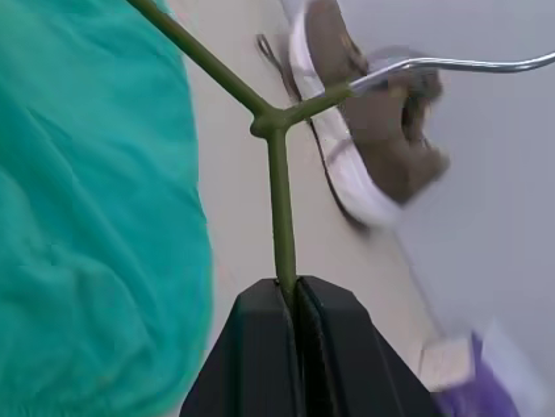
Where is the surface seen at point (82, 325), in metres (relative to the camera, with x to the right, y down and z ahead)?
(-0.073, 0.044, 0.185)

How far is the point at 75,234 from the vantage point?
219 mm

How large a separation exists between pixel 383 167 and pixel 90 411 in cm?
40.8

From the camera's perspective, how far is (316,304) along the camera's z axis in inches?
3.27

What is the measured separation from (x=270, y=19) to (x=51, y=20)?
371 millimetres

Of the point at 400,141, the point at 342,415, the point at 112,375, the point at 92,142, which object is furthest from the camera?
the point at 400,141

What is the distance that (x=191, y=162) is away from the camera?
1.101ft

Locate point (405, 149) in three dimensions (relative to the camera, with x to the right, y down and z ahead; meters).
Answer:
(0.125, -0.058, 0.525)

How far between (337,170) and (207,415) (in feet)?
1.586

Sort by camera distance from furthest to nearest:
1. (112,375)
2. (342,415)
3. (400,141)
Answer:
(400,141), (112,375), (342,415)

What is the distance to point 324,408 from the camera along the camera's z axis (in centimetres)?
6.7

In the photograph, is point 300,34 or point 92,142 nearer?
point 92,142

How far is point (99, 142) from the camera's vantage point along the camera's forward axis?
0.869 feet

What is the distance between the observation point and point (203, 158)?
36.9 centimetres

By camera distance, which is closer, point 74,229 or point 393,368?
point 393,368

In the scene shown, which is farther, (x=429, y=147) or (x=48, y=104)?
(x=429, y=147)

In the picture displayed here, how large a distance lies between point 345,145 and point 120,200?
32.5 centimetres

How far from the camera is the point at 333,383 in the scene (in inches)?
2.63

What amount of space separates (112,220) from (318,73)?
356mm

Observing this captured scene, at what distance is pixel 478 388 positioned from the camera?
499mm

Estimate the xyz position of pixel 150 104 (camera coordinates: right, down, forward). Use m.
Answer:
(-0.082, -0.067, 0.331)

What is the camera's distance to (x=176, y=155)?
0.323m

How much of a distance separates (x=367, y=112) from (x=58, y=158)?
1.194 ft
